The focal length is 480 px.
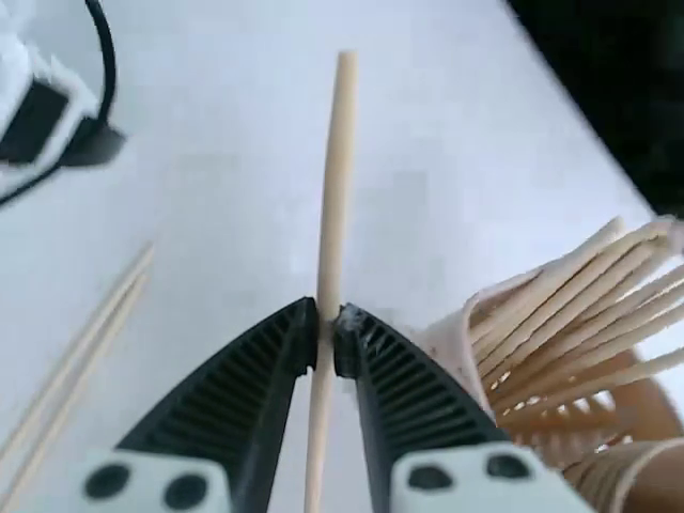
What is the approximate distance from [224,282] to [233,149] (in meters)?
0.114

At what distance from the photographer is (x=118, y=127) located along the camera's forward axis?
0.363 meters

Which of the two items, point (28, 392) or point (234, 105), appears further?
point (234, 105)

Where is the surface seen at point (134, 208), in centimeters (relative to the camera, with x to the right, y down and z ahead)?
(-14.1, -2.8, 34.0)

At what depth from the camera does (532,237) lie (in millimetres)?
435

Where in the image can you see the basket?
(450, 331)

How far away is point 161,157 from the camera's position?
364mm

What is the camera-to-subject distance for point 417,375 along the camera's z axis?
0.339ft

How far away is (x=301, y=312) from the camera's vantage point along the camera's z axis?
0.424ft

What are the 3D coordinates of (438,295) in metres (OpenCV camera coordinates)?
(0.081, 0.037, 0.384)

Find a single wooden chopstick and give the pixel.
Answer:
(333, 192)

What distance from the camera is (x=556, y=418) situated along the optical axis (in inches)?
9.79

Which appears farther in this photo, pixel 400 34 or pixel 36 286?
pixel 400 34

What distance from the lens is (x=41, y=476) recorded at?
0.861 ft

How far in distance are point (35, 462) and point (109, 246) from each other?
0.437ft

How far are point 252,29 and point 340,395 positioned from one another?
334 mm

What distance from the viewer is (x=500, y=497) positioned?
71mm

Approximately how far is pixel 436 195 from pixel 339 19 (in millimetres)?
209

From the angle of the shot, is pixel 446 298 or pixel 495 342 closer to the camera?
pixel 495 342
